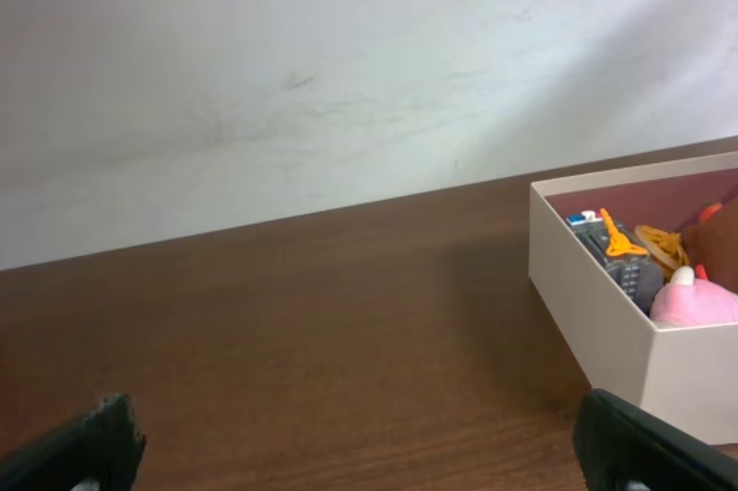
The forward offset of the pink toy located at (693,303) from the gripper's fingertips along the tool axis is 16.8 cm.
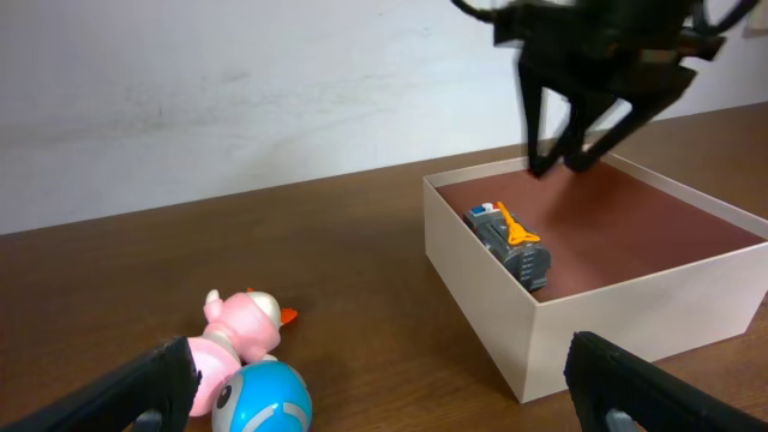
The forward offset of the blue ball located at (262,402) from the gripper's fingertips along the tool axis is 8.1 cm.
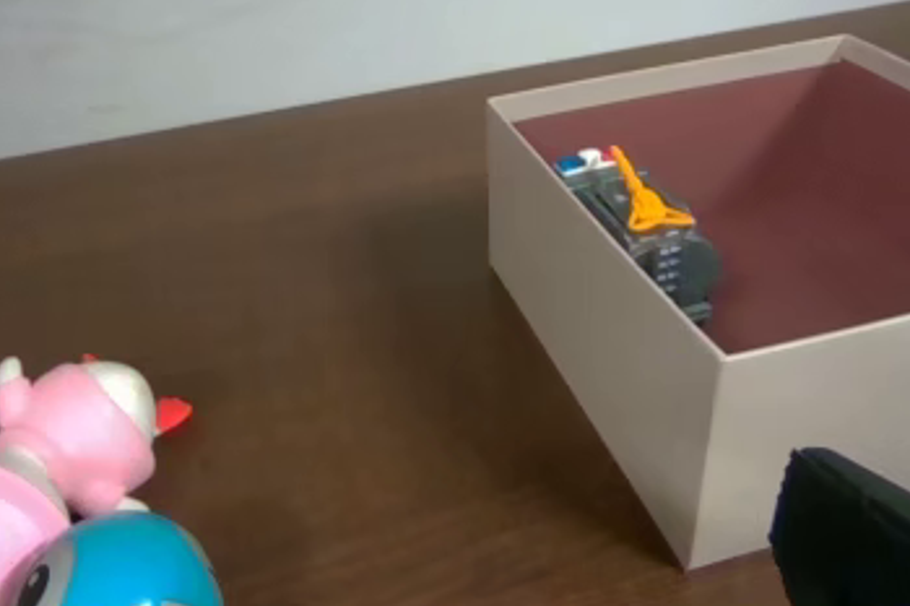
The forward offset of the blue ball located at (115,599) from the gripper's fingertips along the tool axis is 8.1 cm.
